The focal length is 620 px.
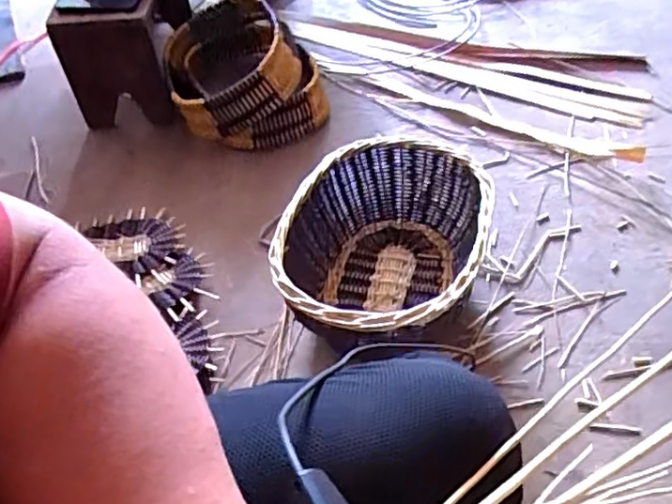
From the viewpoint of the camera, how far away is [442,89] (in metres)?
1.506

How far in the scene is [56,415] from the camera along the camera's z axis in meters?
0.253

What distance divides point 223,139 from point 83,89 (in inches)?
13.35

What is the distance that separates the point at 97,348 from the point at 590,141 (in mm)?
1284

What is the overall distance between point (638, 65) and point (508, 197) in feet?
1.961

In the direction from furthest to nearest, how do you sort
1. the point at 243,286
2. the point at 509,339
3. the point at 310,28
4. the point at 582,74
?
the point at 310,28
the point at 582,74
the point at 243,286
the point at 509,339

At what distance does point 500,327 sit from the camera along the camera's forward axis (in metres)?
1.008

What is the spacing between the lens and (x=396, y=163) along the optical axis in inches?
43.61

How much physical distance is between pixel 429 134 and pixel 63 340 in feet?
3.999

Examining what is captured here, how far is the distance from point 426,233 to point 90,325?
2.999ft

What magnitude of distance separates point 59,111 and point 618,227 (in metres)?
1.478

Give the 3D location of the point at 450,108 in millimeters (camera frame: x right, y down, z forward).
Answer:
(278, -345, 1455)

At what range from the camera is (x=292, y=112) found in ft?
4.502

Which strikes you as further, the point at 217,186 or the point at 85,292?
the point at 217,186

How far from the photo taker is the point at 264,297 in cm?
111.4

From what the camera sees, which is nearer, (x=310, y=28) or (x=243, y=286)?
(x=243, y=286)

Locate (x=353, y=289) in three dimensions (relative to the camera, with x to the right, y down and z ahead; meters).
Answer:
(0.033, 0.064, 1.073)

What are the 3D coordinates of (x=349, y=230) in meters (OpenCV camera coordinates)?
(0.028, -0.041, 1.158)

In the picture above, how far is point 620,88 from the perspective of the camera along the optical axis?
146.2 centimetres

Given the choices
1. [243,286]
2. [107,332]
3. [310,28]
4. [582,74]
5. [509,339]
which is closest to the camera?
[107,332]

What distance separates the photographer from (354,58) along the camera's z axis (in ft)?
5.333

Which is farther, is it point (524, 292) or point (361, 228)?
point (361, 228)

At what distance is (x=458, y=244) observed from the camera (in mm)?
1110
